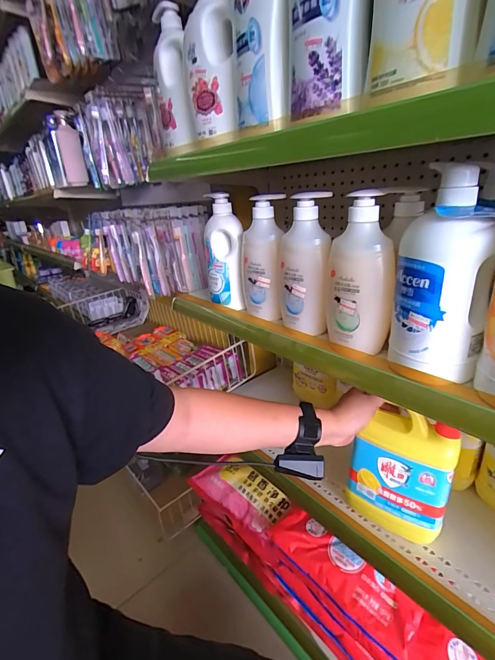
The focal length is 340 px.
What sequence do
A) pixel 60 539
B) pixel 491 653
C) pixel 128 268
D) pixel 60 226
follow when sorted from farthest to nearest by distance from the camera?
pixel 60 226 > pixel 128 268 > pixel 491 653 > pixel 60 539

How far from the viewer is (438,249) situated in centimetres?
34.6

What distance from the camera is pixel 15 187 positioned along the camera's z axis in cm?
191.7

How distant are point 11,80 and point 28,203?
3.218 feet

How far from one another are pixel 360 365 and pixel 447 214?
0.657 ft

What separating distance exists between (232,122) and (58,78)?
972 millimetres

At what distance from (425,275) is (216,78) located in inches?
16.65

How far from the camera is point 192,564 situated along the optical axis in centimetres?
103.6

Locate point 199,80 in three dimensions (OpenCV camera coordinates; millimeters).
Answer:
(-74, -384, 520)

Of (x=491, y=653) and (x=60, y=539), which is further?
(x=491, y=653)

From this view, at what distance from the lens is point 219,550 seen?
0.934 m

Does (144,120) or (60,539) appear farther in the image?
(144,120)

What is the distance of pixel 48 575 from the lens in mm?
231

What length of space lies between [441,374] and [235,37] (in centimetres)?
50.6

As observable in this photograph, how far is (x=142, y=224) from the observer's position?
933 mm

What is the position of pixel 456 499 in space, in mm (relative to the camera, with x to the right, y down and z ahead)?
(384, 311, 620)

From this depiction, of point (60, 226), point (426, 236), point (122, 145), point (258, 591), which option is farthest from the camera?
point (60, 226)

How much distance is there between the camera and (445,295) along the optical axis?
349 millimetres

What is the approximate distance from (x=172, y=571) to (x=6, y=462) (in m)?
1.044

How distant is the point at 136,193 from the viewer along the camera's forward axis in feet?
3.808

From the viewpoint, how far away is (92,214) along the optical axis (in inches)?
46.42

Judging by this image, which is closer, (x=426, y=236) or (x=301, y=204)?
(x=426, y=236)

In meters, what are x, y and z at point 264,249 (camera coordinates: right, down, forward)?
(0.028, -0.131, 0.552)
